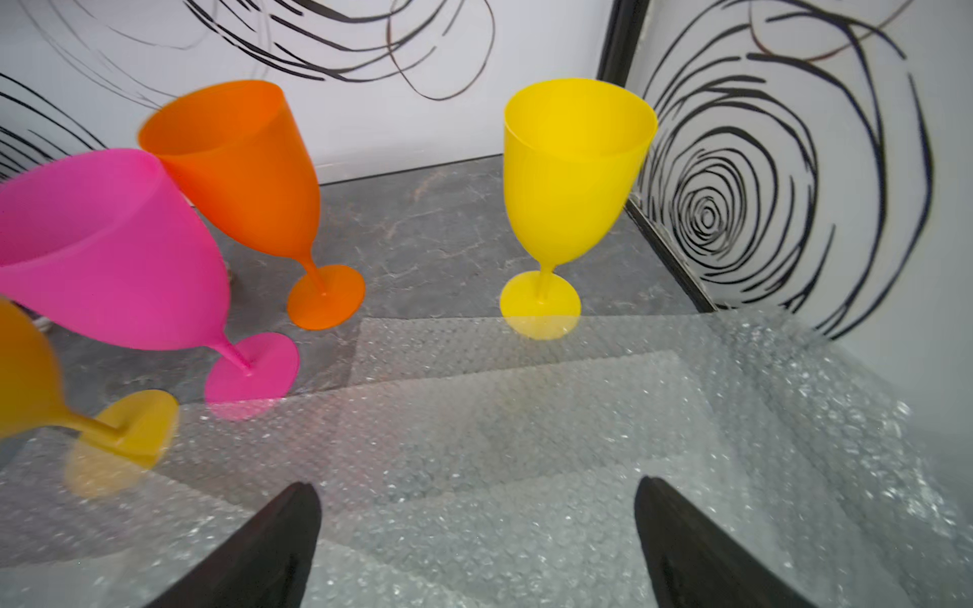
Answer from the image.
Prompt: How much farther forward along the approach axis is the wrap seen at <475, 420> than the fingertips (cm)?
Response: 13 centimetres

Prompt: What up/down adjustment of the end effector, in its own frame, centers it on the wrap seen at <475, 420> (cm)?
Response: down 10 centimetres

